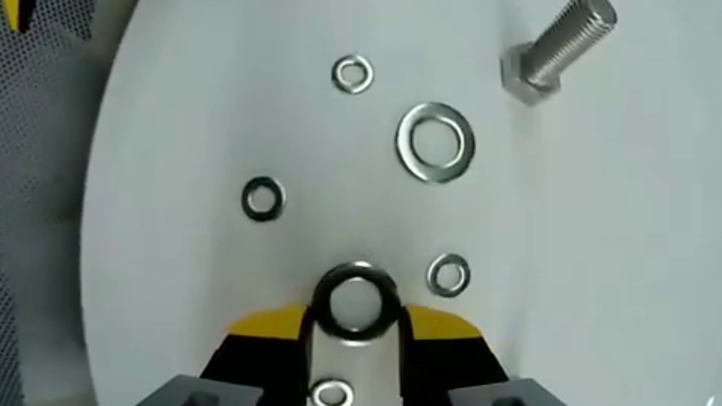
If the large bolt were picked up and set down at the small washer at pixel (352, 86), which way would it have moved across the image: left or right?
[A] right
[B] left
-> [B]
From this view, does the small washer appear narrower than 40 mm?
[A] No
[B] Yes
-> [B]
